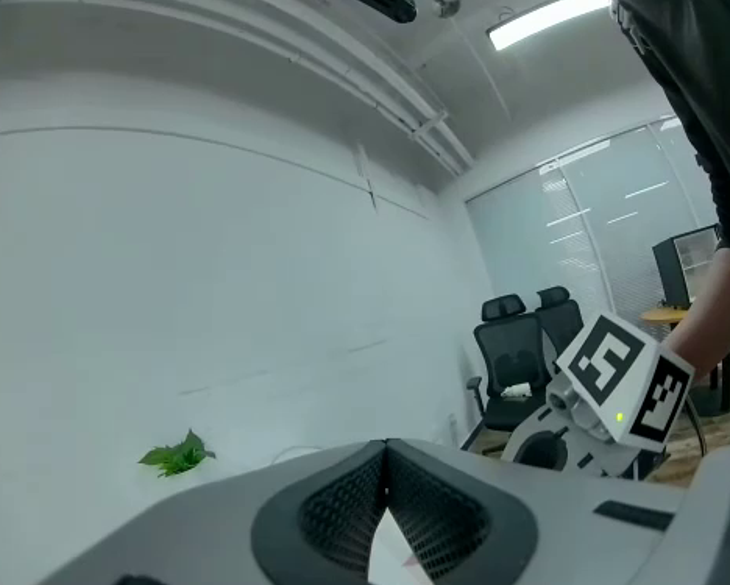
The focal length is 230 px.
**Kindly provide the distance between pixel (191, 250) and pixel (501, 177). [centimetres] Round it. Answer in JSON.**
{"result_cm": 287}

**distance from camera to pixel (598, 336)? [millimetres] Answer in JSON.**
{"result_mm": 123}

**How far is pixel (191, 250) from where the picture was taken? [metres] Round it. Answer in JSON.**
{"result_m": 0.79}

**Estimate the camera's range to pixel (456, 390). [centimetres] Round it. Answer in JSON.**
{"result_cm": 176}

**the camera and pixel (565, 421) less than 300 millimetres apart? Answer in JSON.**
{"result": true}

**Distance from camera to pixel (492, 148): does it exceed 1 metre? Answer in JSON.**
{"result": true}

